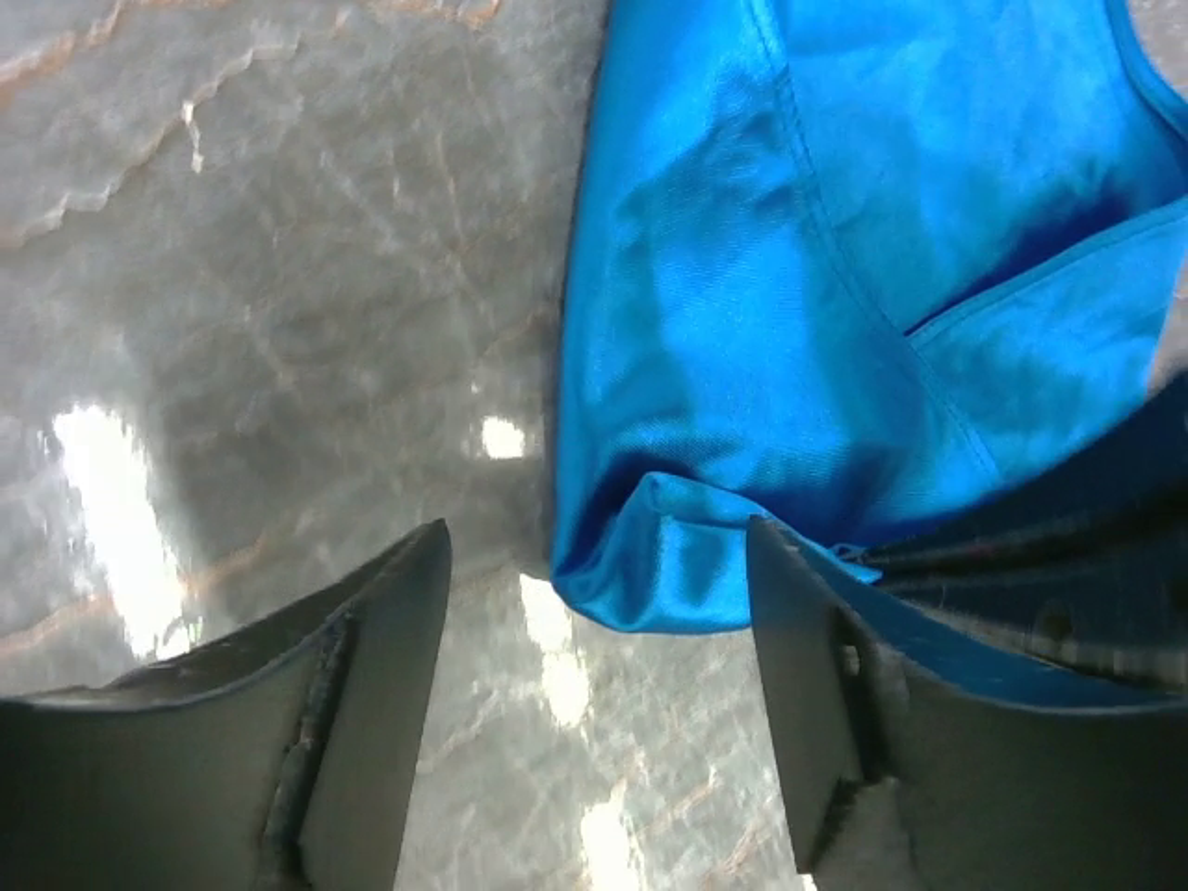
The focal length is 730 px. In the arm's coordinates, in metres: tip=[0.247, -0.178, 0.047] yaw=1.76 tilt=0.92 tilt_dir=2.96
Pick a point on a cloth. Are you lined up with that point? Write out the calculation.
Cloth: at (880, 236)
Where the gripper would land, going straight down: (532, 515)
Offset right in the image ≈ 0.112 m
Offset up in the image ≈ 0.080 m
Image right, in the arm's axes = (cos(yaw), sin(yaw)) = (cos(1.76), sin(1.76)) = (-0.188, 0.982)
Image up, in the arm's axes = (-sin(yaw), cos(yaw)) = (-0.982, -0.188)
Move = offset right · image right + offset up · image up = 0.112 · (-0.188, 0.982) + 0.080 · (-0.982, -0.188) = (-0.100, 0.095) m
Target = tip + move = (0.247, -0.178) + (-0.100, 0.095) = (0.147, -0.083) m
Distance to move = √((-0.100)² + 0.095²) = 0.138 m
Lined up (within 0.02 m)? 0.138 ≥ 0.02, so no
